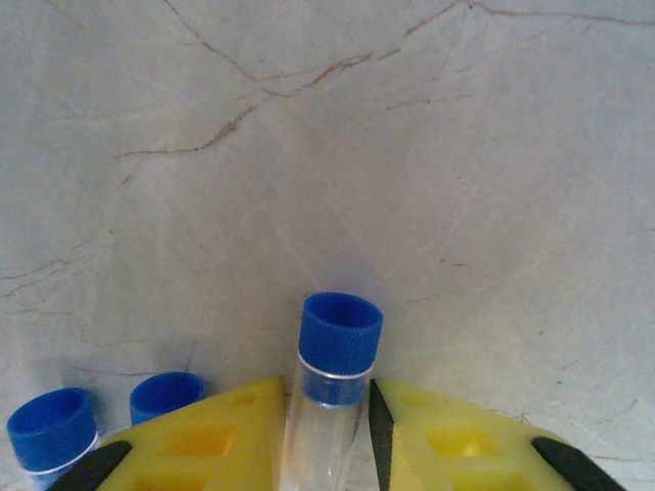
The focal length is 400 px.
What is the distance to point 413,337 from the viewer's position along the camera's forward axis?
0.282 ft

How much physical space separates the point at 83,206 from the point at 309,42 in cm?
5.5

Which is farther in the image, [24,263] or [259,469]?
[24,263]

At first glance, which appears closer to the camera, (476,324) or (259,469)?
(259,469)

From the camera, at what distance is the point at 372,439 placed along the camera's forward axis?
0.094 m

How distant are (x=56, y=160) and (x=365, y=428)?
0.289ft

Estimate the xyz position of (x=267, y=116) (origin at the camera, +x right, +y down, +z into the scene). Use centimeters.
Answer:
(-1.0, -2.4, 7.4)

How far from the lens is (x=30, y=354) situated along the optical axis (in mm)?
94

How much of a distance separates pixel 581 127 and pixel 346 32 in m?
0.045

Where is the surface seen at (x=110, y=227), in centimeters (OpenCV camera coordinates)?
(-4.4, -0.4, 8.3)

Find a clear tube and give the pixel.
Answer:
[325, 419]

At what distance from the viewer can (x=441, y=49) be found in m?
0.069

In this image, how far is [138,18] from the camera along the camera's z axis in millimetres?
70

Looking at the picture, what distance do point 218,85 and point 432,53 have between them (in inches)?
1.51

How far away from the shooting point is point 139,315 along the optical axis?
89 mm

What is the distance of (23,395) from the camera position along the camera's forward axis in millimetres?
98

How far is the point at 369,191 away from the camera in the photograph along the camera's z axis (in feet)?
0.253
